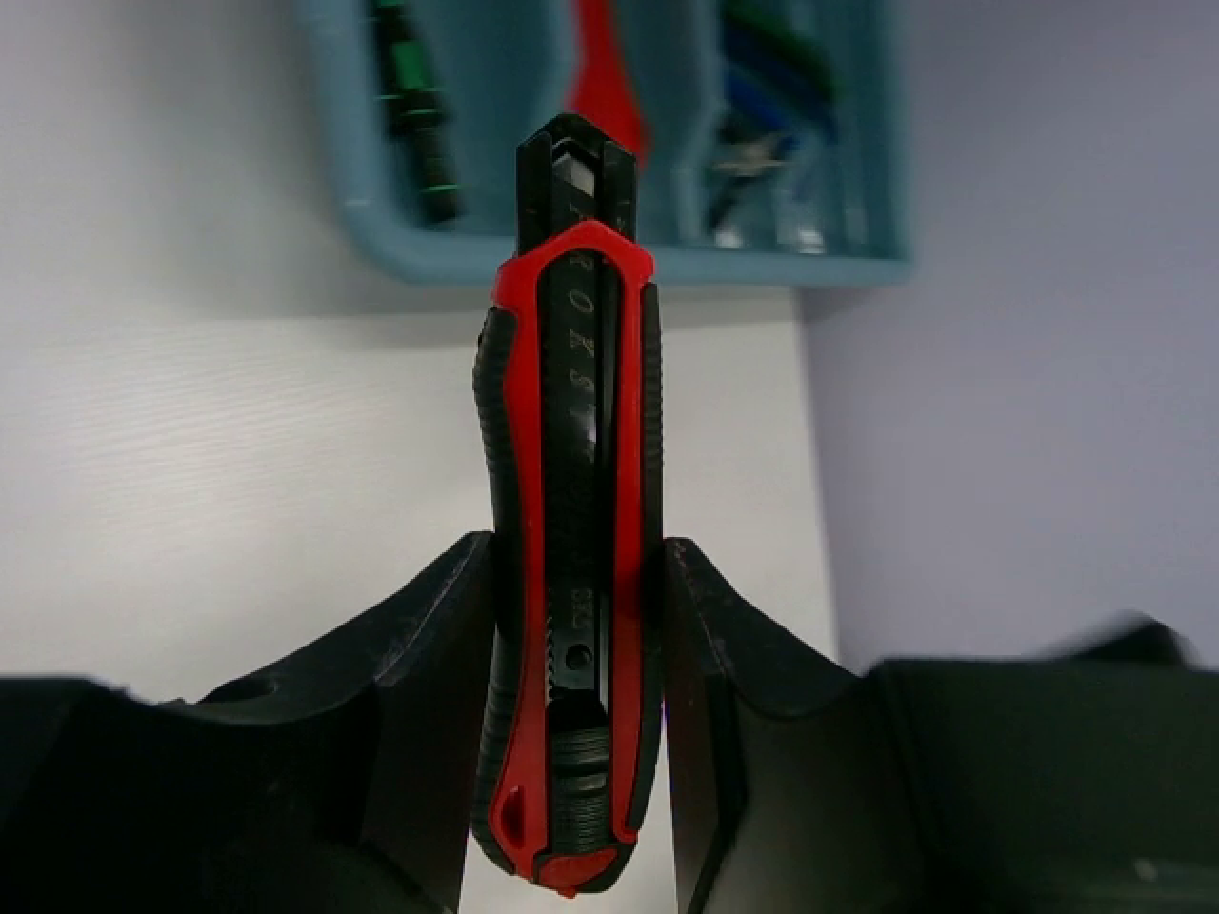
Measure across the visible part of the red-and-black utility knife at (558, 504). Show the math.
Actual size ≈ 3.0 cm
Endpoints: (493, 504), (659, 504)
Size in pixels = 659 - 493 = 166 px
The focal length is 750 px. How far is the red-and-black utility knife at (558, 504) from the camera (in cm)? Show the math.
Distance from the camera = focal length * actual size / size in pixels = 750 * 3.0 / 166 = 13.6 cm
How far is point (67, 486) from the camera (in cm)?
25.5
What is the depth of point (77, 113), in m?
0.26
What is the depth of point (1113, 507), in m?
0.57
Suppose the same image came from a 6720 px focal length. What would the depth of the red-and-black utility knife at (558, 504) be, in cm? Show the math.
Distance from the camera = focal length * actual size / size in pixels = 6720 * 3.0 / 166 = 121.4 cm
